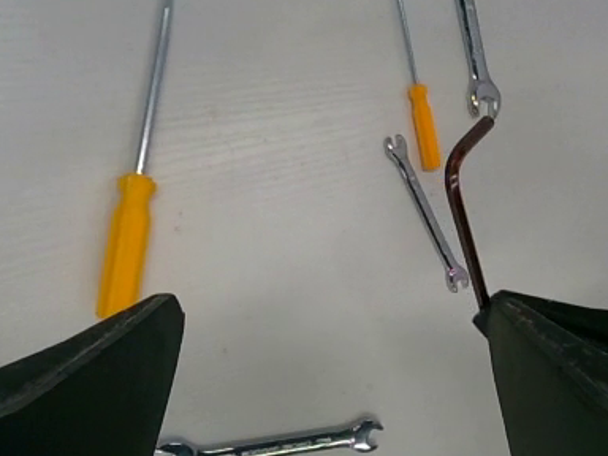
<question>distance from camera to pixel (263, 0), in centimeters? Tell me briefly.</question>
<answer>Looks like 32.3 cm.</answer>
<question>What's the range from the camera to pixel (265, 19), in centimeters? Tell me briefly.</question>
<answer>32.4 cm from the camera.</answer>
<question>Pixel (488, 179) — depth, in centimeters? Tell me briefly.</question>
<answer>Close to 39.3 cm.</answer>
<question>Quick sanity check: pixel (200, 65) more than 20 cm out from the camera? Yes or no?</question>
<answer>Yes.</answer>
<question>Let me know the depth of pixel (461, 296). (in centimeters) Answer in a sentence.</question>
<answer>Pixel (461, 296) sits about 38.7 cm away.</answer>
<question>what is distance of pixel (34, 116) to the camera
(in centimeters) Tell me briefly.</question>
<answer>28.0 cm from the camera.</answer>
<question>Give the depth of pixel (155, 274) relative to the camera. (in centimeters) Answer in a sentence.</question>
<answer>The camera is 30.5 cm from pixel (155, 274).</answer>
